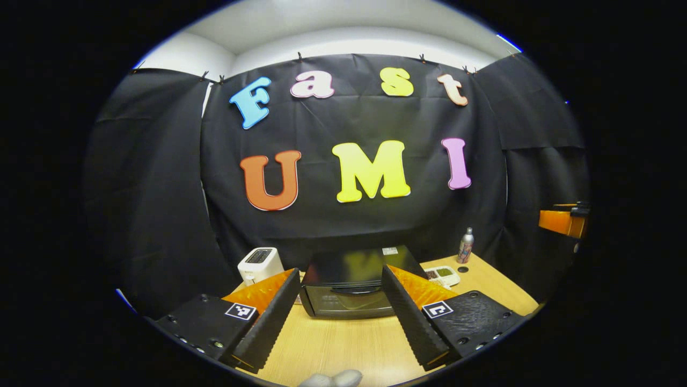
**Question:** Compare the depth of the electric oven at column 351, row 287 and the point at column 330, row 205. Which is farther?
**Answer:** the point at column 330, row 205

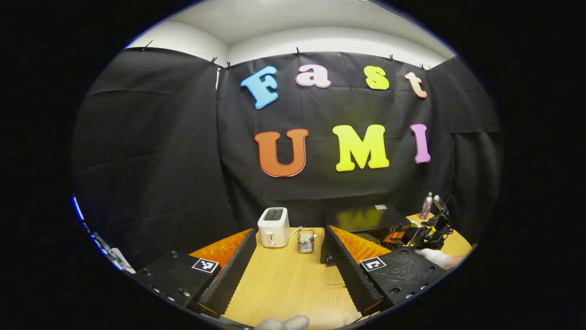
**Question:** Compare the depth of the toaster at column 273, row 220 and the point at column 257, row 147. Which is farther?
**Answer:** the point at column 257, row 147

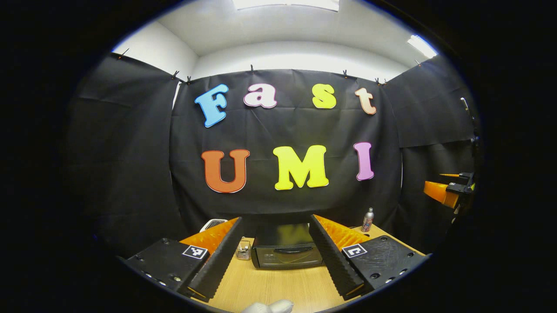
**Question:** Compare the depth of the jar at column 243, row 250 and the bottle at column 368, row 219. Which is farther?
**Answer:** the bottle

